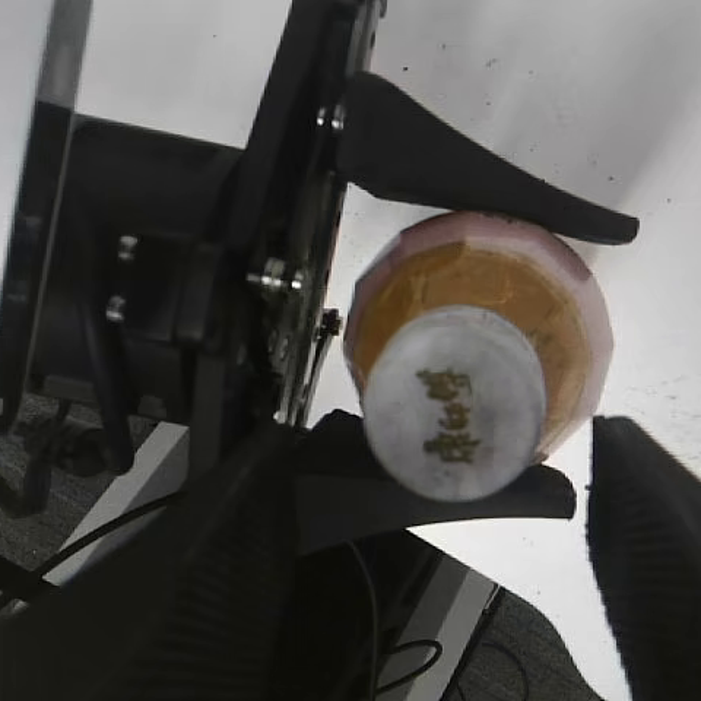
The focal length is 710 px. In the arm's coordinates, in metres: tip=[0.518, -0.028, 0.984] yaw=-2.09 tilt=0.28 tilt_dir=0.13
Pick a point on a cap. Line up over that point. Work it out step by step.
Cap: pixel (450, 405)
Going straight down, the gripper lands at: (443, 473)
Gap right in the image ≈ 0.003 m
Gap up in the image ≈ 0.015 m
Image right, in the arm's axes = (cos(yaw), sin(yaw)) = (cos(-2.09), sin(-2.09)) = (-0.496, -0.868)
Image up, in the arm's axes = (-sin(yaw), cos(yaw)) = (0.868, -0.496)
Move = gap right × image right + gap up × image up = 0.003 × (-0.496, -0.868) + 0.015 × (0.868, -0.496) = (0.012, -0.010) m
Goal = tip + move = (0.518, -0.028) + (0.012, -0.010) = (0.530, -0.038) m
Distance to move = √(0.012² + (-0.010)²) = 0.016 m
Lined up to begin with (within 0.02 m)? 0.016 < 0.02, so yes
